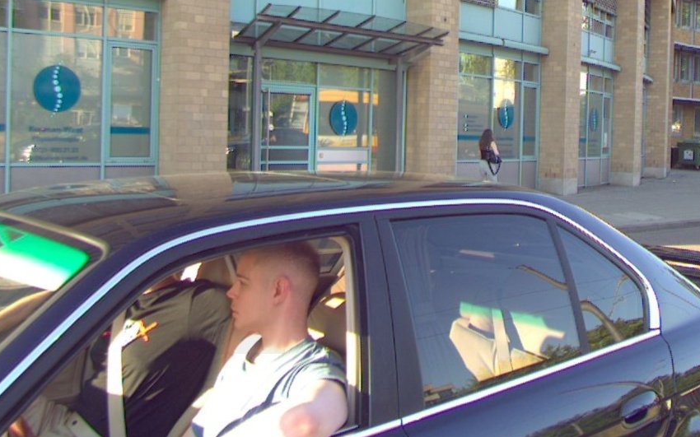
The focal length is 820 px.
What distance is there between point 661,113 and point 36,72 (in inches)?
928

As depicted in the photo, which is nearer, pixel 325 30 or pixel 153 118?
pixel 153 118

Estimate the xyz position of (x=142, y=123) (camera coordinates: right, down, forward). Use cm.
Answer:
(-334, -151, 1344)

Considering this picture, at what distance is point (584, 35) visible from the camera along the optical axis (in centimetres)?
2250

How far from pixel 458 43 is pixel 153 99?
658 cm

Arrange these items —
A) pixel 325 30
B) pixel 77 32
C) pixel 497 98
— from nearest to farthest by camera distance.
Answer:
pixel 77 32 < pixel 325 30 < pixel 497 98

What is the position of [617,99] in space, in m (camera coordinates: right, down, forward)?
(8.39, -3.60, 24.91)

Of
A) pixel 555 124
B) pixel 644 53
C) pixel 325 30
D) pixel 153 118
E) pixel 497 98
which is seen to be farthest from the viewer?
pixel 644 53

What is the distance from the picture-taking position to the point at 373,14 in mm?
14072

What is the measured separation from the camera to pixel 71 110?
12770 mm

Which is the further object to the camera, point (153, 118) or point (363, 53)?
point (363, 53)

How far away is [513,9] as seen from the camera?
63.6ft

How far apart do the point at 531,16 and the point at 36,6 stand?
11.8m

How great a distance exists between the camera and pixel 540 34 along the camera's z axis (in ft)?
67.2

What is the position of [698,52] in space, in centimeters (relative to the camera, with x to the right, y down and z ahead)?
(2188, -998, 4918)

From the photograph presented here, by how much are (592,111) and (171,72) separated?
14.4 meters

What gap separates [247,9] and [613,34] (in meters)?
14.6

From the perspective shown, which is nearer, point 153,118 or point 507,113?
point 153,118

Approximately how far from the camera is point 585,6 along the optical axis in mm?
22394

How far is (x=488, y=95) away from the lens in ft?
62.1

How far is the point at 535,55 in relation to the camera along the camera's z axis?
803 inches

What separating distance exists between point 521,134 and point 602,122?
5.29 m

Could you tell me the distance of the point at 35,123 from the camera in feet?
41.1
